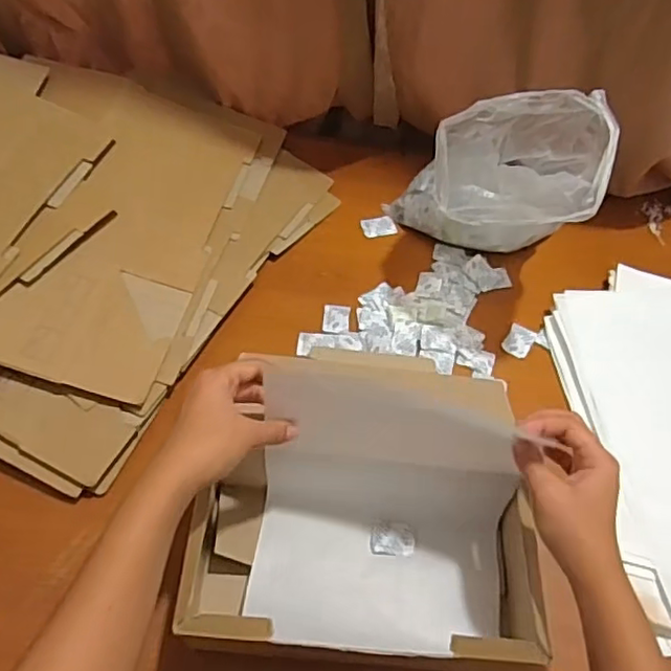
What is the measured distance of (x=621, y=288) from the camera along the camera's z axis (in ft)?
2.415

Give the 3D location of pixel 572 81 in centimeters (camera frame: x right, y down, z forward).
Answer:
(26.7, -28.7, 68.9)

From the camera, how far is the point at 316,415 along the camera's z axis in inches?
24.55

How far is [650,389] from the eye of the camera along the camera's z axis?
669mm

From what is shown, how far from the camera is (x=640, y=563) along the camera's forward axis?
22.22 inches

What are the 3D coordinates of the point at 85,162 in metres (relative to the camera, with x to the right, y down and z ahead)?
(-0.280, -0.194, 0.708)

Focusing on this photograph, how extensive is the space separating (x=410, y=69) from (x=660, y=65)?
0.271 m

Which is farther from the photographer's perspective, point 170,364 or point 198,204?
point 198,204

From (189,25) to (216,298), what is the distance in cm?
33.8

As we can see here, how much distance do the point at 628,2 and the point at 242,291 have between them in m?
0.495

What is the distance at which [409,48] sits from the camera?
70.6cm

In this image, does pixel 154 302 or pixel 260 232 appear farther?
pixel 260 232

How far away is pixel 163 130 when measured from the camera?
770 mm

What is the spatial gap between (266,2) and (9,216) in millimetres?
372

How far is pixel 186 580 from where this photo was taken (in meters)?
0.473

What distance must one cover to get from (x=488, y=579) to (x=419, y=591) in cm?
6.3

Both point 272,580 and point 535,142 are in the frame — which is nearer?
point 272,580

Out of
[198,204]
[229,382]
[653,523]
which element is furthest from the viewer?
[198,204]

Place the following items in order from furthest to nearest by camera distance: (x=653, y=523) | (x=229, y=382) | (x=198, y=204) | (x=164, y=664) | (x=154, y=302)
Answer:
(x=198, y=204) > (x=154, y=302) > (x=653, y=523) > (x=164, y=664) > (x=229, y=382)

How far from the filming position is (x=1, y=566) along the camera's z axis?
1.824ft

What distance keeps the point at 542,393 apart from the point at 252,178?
0.430 metres

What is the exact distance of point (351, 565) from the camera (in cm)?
57.0

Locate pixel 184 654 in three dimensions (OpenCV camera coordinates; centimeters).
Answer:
(-12.2, 25.8, 52.7)
